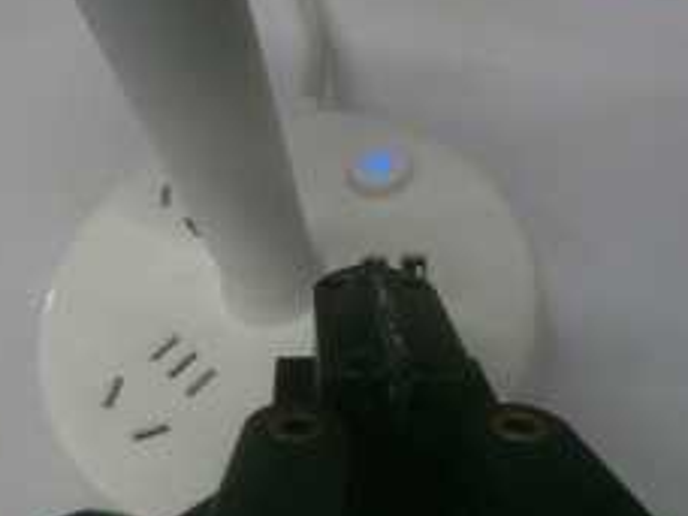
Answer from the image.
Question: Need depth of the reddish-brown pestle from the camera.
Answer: This photo doesn't show any reddish-brown pestle.

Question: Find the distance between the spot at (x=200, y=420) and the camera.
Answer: Somewhere near 13.1 centimetres.

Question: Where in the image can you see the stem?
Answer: (x=194, y=92)

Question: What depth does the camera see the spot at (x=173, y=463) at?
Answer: 12.7 centimetres from the camera.

